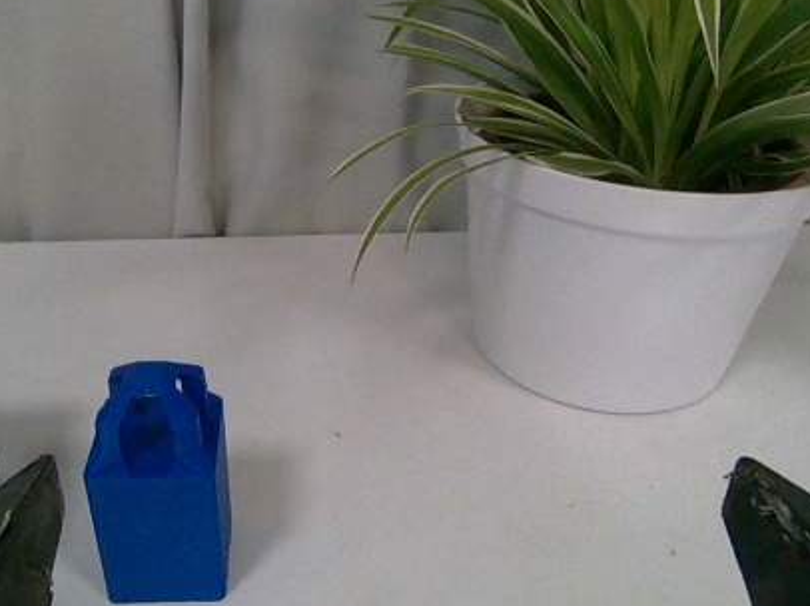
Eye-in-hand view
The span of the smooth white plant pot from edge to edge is 143 mm.
